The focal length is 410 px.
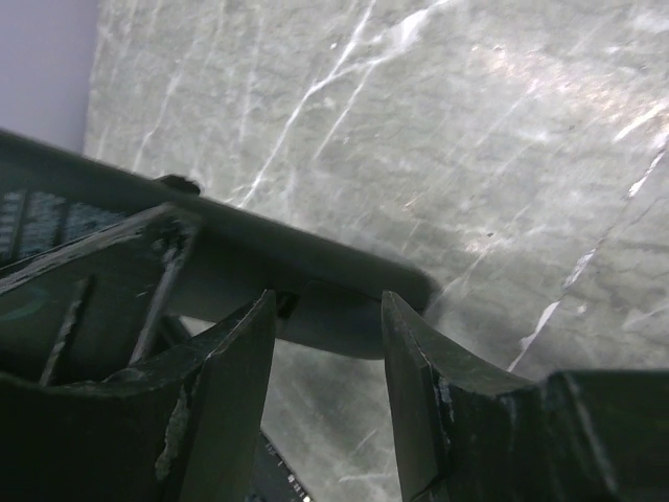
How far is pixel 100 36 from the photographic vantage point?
0.42m

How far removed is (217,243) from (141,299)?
30 millimetres

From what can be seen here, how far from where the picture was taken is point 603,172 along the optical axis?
140 mm

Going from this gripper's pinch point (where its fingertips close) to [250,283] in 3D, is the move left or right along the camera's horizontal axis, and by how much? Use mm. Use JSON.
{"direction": "left", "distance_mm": 27}

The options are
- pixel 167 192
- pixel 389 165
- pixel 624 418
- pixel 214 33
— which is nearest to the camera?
pixel 624 418

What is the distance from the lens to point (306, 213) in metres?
0.24

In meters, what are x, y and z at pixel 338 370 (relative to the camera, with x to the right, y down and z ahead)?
(-0.002, 0.069, 0.232)

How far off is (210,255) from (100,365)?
0.165ft

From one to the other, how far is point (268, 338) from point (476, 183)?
0.10 metres

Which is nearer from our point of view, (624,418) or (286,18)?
(624,418)

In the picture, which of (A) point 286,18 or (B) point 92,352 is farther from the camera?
(A) point 286,18

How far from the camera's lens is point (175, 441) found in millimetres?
61

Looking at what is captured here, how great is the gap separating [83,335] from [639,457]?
0.14 meters

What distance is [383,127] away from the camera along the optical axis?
7.81 inches

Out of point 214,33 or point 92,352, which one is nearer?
point 92,352

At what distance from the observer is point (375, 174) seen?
20.4 centimetres

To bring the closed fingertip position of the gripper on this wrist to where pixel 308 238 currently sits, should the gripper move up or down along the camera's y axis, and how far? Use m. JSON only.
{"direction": "up", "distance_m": 0.022}

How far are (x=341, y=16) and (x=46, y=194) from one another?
164 mm

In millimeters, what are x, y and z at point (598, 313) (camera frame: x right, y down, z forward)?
(91, 23, 144)

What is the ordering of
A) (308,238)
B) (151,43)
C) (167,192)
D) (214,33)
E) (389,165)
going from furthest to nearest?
(151,43) > (214,33) > (389,165) > (308,238) > (167,192)

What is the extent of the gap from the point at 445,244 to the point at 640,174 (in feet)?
0.24

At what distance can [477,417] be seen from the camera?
4.8cm

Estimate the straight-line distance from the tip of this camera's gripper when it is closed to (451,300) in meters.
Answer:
0.06

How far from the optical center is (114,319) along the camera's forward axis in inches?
5.12

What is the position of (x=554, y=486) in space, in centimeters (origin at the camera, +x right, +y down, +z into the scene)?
(1.7, 2.0, 3.3)

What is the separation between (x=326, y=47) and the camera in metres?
0.22

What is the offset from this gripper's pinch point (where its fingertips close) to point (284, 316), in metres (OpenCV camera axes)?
(-0.016, 0.007, 0.007)
